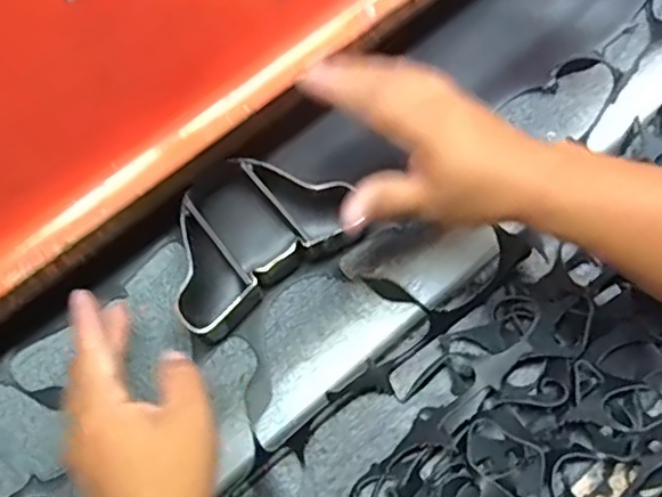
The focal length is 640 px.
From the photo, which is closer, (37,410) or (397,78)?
(397,78)

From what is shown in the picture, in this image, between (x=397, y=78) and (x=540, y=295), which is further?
(x=540, y=295)

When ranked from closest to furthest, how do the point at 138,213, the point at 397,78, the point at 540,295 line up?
the point at 397,78
the point at 138,213
the point at 540,295

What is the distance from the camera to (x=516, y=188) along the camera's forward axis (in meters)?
0.362

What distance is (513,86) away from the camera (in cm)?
49.7

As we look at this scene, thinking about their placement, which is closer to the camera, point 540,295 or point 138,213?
point 138,213

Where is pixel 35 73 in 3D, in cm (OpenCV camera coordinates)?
(-18.1, -10.8, 40.1)

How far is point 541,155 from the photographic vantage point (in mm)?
366

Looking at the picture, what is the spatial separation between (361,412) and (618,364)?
0.179 meters

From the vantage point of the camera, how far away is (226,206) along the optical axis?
0.450m

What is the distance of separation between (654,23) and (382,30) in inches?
9.28

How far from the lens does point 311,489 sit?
0.429m

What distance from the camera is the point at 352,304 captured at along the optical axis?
0.441 metres

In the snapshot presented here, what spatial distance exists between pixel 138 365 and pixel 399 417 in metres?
0.180

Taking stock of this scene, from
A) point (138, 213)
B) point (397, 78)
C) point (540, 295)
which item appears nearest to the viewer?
point (397, 78)

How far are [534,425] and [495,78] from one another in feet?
0.873

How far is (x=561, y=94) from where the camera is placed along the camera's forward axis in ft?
1.626

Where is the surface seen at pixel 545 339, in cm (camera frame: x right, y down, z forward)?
(14.9, 6.3, 44.0)

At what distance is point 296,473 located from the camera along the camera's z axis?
17.13 inches

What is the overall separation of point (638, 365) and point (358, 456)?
20.0cm

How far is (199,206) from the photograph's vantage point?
0.445m

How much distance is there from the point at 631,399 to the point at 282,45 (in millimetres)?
330

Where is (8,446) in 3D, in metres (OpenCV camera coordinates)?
(-0.206, 0.126, 0.417)
